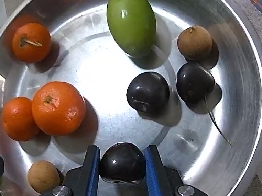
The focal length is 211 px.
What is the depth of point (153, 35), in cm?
14.5
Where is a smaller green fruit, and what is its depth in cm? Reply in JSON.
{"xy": [131, 27], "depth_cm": 14.0}
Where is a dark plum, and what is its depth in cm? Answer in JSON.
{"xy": [121, 166], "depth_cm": 10.9}
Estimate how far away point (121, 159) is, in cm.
11.1
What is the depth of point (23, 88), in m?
0.185
